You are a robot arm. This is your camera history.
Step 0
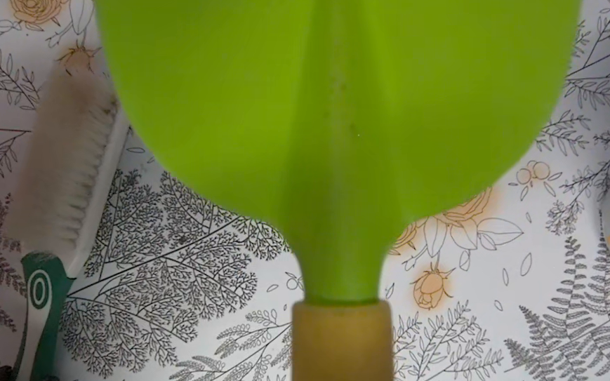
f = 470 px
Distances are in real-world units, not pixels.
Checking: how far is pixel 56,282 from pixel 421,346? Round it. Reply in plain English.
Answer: That's roughly 19 cm.
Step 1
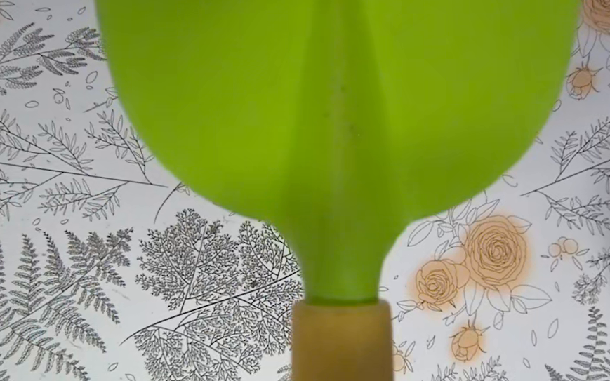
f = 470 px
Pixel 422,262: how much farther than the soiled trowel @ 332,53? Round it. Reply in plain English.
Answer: It's 22 cm deeper.
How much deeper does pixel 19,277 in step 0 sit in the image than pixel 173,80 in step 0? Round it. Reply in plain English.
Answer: 18 cm more distance.
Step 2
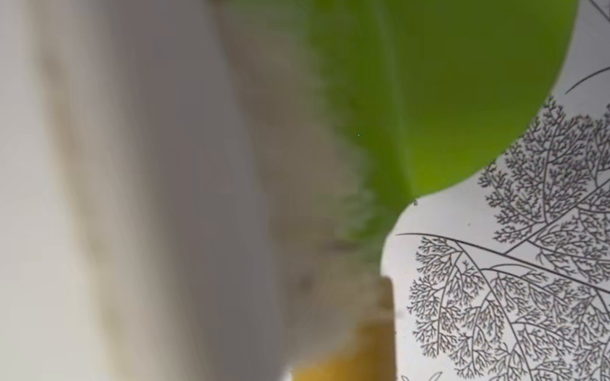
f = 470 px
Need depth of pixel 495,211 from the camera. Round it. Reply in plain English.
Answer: 16 cm.
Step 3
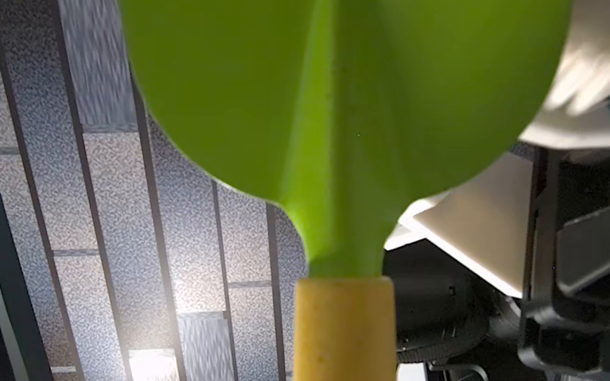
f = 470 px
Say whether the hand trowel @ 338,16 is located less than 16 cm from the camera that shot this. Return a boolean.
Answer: True
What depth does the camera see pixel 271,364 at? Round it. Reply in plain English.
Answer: Around 81 cm.
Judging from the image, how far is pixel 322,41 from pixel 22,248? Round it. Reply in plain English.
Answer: Approximately 82 cm.
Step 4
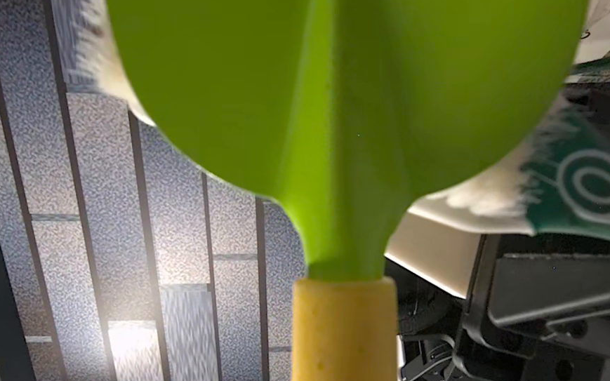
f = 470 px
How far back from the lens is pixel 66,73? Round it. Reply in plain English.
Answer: Looks like 69 cm.
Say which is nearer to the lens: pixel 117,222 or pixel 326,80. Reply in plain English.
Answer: Pixel 326,80 is closest.
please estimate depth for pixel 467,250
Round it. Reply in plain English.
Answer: 17 cm or so.
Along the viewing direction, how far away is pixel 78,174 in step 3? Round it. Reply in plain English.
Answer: 73 cm, roughly.
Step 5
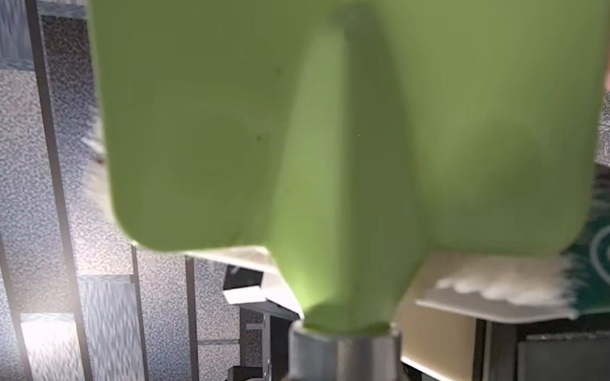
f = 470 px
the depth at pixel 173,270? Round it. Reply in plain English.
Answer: Somewhere near 76 cm.
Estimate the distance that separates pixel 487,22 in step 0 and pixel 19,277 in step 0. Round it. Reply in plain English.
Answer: Straight line: 26 cm.
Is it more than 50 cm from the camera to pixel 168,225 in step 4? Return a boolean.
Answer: True
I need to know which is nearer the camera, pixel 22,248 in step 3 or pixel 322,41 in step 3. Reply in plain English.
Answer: The closer one is pixel 322,41 in step 3.
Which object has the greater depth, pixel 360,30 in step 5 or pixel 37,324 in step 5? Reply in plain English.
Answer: The farther one is pixel 37,324 in step 5.
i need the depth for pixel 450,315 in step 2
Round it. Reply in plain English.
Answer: 17 cm, roughly.
